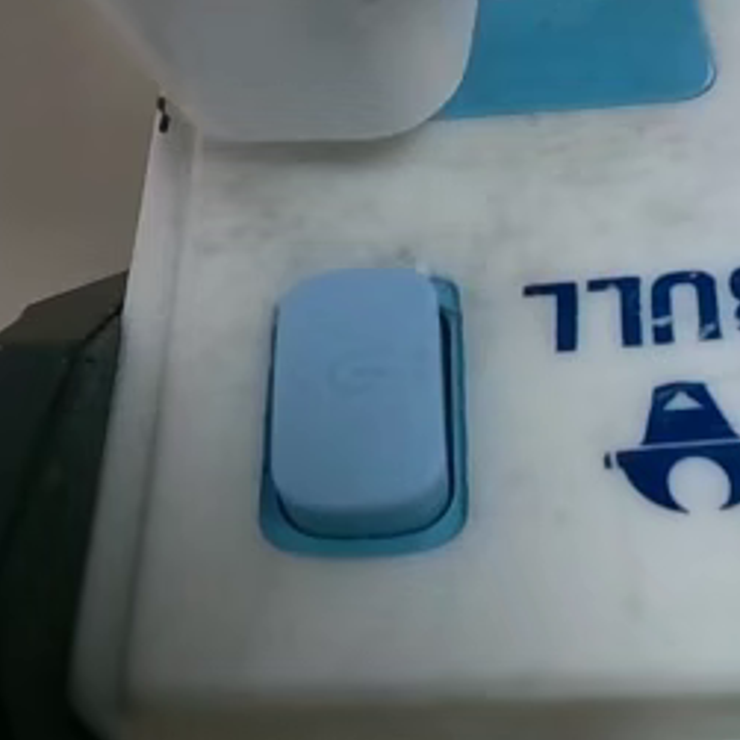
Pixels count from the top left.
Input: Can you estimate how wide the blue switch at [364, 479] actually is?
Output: 1.2 cm
